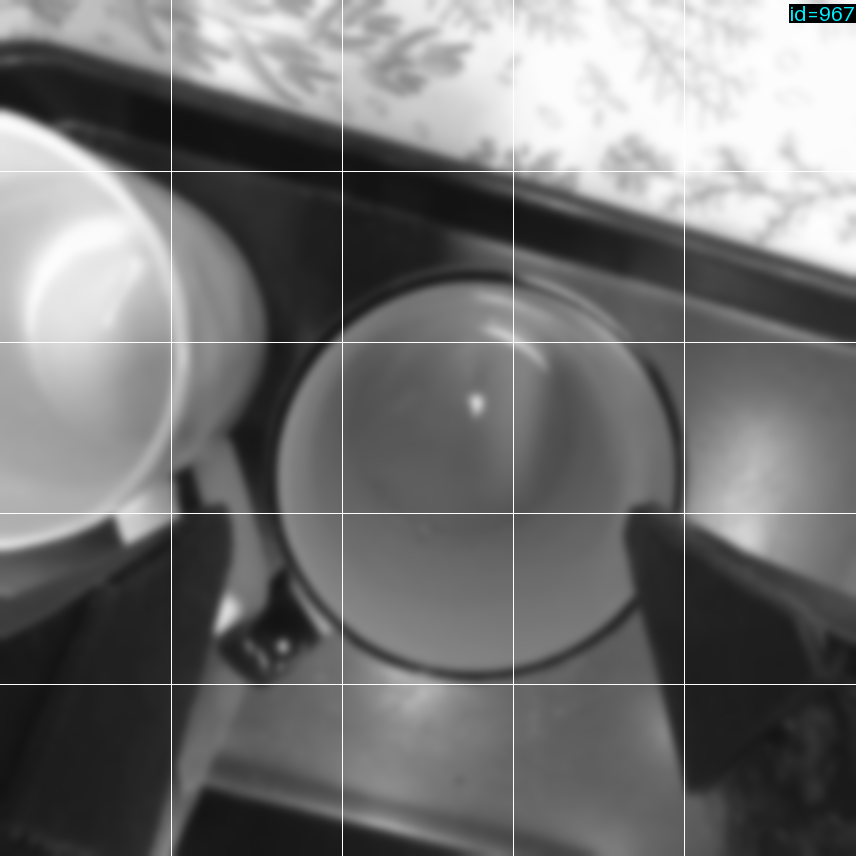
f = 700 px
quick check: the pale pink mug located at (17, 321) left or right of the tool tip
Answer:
left
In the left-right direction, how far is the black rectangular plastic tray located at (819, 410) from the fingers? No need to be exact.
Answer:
right 13 cm
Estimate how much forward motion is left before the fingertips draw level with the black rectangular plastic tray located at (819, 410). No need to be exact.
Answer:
roughly 7 cm
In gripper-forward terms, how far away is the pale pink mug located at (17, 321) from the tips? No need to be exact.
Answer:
roughly 8 cm
